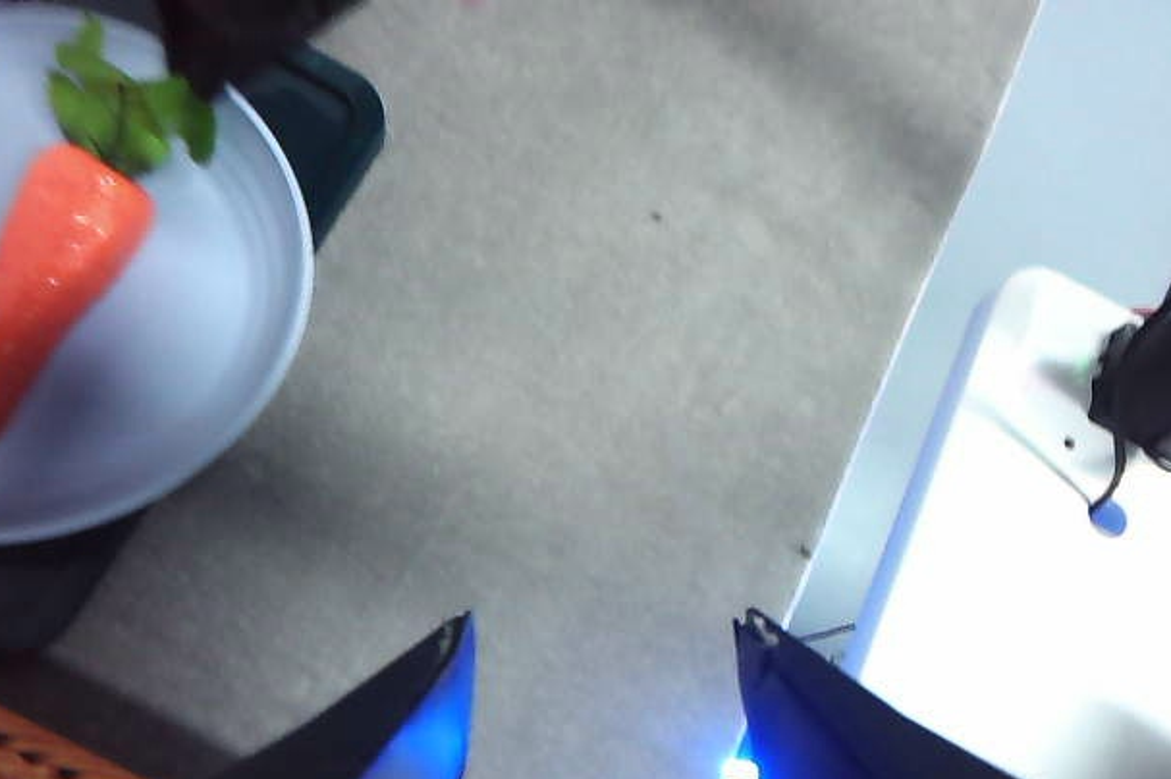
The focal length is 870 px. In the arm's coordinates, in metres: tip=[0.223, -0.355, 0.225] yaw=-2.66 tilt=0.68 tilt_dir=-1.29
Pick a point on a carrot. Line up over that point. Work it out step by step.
Carrot: pixel (56, 251)
Spot straight below the gripper: (521, 704)
Gap right in the image ≈ -0.163 m
Gap up in the image ≈ 0.145 m
Image right, in the arm's axes = (cos(yaw), sin(yaw)) = (cos(-2.66), sin(-2.66)) = (-0.886, -0.463)
Image up, in the arm's axes = (-sin(yaw), cos(yaw)) = (0.463, -0.886)
Move = gap right · image right + gap up · image up = -0.163 · (-0.886, -0.463) + 0.145 · (0.463, -0.886) = (0.212, -0.053) m
Target = tip + move = (0.223, -0.355) + (0.212, -0.053) = (0.435, -0.408) m
Distance to move = √(0.212² + (-0.053)²) = 0.219 m
Lined up to begin with (within 0.02 m)? 0.219 ≥ 0.02, so no
